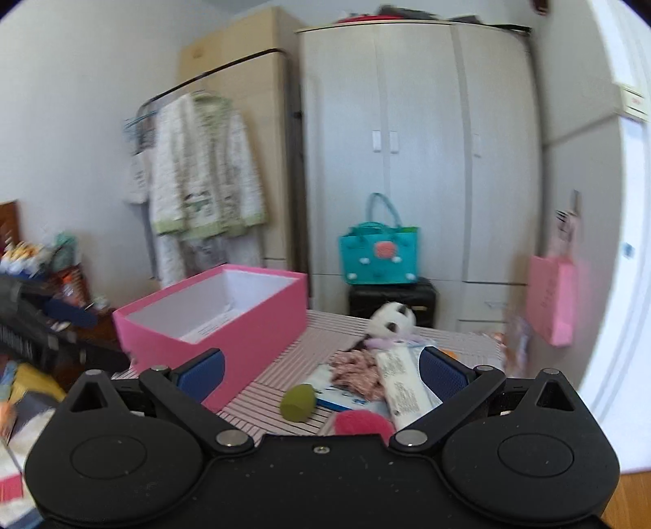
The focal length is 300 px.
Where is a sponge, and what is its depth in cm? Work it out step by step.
Position in the image: (299, 401)
Endpoints: (279, 407), (316, 400)
Apparent span = √((316 - 279)² + (407 - 400)²) = 38 px
Physical span ≈ 4.5 cm
Depth = focal length · physical span / apparent span = 300 · 4.5 / 38 = 35.5 cm
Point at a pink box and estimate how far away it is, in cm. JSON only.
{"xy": [247, 313], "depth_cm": 40.1}
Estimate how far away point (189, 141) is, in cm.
105.4
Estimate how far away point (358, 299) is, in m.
1.154
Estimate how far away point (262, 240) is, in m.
1.560
